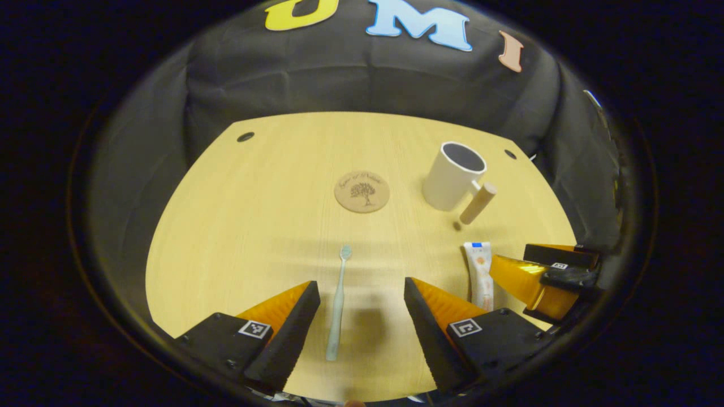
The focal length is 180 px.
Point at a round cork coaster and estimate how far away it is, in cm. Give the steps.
Pixel: (360, 187)
Endpoints: (334, 191), (389, 191)
Span in pixels = 389 - 334 = 55 px
Actual span ~ 9.4 cm
Distance = focal length * actual span / span in pixels = 180 * 9.4 / 55 = 30.8 cm
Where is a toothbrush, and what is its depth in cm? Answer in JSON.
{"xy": [337, 314], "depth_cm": 18.6}
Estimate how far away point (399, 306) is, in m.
0.198
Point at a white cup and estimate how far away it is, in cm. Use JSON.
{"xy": [459, 168], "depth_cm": 21.9}
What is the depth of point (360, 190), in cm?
30.6
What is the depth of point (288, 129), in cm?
43.6
